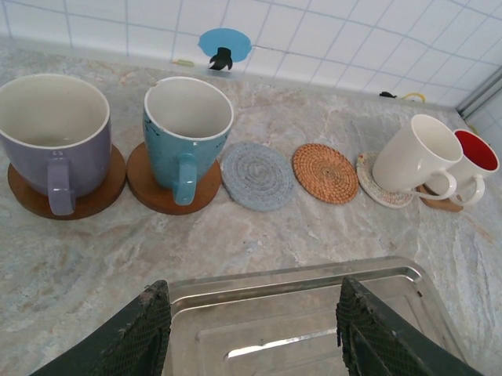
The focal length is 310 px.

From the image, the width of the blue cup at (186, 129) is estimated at 74 millimeters.
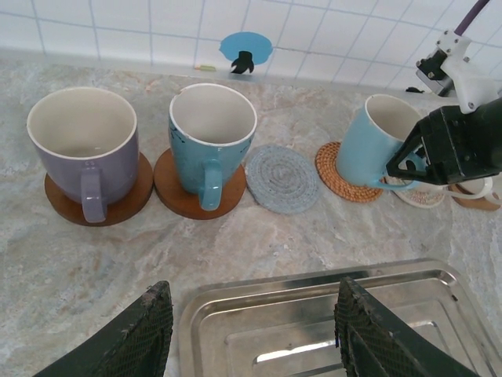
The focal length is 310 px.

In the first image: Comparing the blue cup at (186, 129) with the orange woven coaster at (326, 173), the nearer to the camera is the blue cup.
